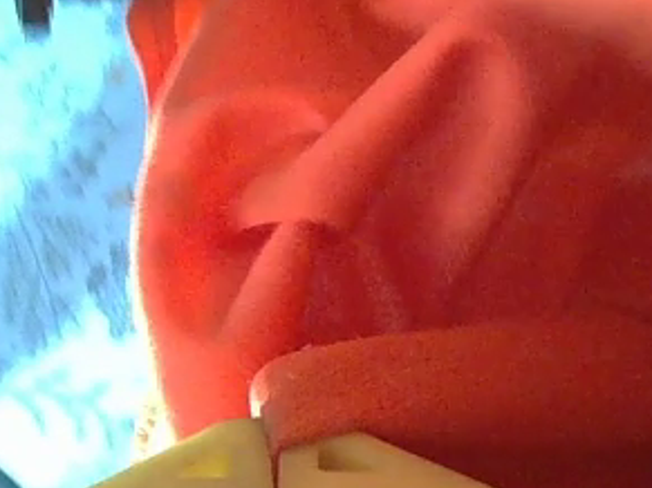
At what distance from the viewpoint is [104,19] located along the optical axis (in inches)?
19.90

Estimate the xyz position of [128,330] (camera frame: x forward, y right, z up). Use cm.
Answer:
(44.3, -10.0, -4.3)

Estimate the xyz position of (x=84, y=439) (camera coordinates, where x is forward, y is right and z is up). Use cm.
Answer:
(43.9, -12.0, -9.6)

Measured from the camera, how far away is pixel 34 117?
1.672 ft

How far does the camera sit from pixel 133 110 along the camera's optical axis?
47.8 centimetres

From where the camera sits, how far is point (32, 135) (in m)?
0.507

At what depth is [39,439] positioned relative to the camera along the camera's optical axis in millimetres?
450

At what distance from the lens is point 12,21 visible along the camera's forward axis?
1.775 feet

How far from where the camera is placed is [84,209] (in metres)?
0.476

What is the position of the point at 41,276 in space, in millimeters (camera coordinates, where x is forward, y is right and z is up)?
(477, -157, -18)

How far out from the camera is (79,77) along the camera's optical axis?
502 mm

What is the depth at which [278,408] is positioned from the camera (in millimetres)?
91
